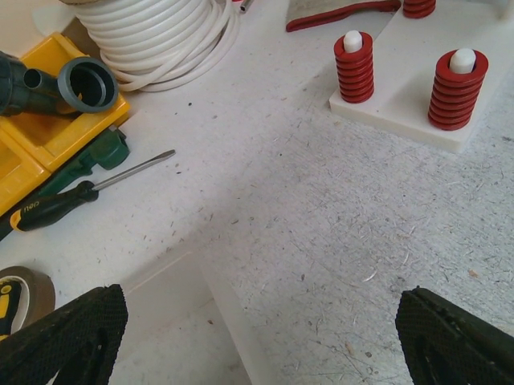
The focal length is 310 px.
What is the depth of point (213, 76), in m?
0.393
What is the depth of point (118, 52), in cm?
37.7
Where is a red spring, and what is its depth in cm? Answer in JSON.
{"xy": [455, 91], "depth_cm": 21.6}
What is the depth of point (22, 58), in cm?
42.1
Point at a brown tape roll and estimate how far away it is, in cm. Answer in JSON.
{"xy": [36, 284], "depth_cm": 28.9}
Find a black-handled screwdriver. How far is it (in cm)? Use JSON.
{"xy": [42, 212], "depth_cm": 33.2}
